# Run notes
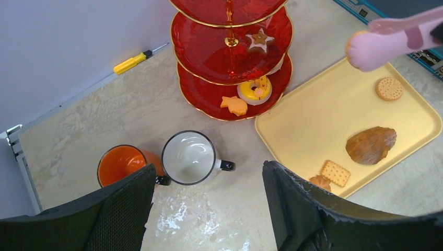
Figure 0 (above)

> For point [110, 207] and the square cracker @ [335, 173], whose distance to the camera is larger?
The square cracker @ [335, 173].
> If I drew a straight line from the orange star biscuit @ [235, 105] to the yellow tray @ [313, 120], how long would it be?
16.0 cm.
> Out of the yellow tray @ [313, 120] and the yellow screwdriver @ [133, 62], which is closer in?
The yellow tray.
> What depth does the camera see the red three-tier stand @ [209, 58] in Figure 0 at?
36.6 cm.
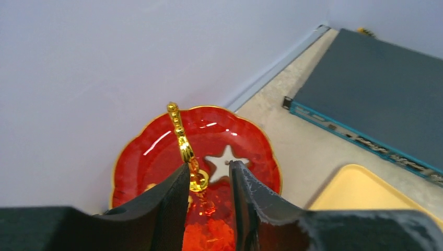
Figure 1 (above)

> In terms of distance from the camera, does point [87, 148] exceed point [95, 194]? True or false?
False.
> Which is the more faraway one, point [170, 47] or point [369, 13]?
Point [369, 13].
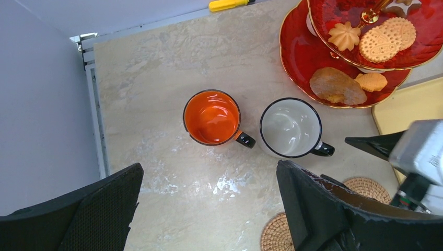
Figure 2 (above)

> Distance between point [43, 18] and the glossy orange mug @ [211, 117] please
36.4 cm.
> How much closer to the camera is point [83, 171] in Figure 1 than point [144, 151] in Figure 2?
6.7 cm.
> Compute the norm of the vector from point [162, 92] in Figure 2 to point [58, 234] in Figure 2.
39.3 cm.
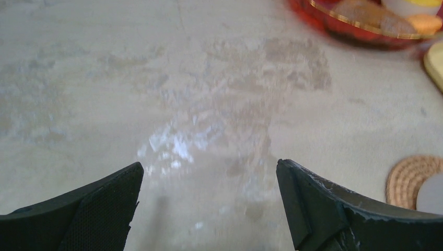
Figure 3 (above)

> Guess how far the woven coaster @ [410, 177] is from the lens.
19.3 cm.
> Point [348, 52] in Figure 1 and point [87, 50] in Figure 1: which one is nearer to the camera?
Point [87, 50] in Figure 1.
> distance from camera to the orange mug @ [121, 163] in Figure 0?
43.0 cm.
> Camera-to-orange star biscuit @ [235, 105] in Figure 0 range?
45.1 cm.
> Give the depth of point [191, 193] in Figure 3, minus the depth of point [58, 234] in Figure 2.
10.9 cm.
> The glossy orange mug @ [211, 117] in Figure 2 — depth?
42.7 cm.
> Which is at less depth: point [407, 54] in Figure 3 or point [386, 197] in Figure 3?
Point [386, 197] in Figure 3.
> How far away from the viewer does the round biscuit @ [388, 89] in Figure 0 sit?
44.3 cm.
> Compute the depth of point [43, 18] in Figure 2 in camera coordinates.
41.5 cm.
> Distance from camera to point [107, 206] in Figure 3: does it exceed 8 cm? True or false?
True.
